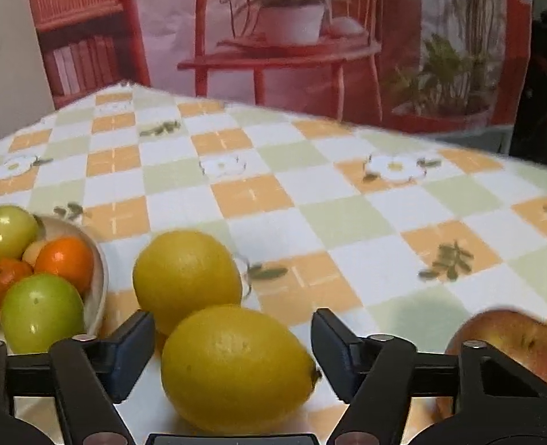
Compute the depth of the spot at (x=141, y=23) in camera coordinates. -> about 75.0cm
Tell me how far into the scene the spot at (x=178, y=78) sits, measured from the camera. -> about 84.2cm
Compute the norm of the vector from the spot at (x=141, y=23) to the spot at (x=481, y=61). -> about 86.0cm
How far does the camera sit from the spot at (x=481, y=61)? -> about 99.6cm
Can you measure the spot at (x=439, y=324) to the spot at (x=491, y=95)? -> about 107.2cm
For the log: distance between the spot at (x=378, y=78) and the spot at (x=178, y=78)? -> about 46.9cm
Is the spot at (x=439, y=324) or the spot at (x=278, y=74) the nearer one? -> the spot at (x=439, y=324)
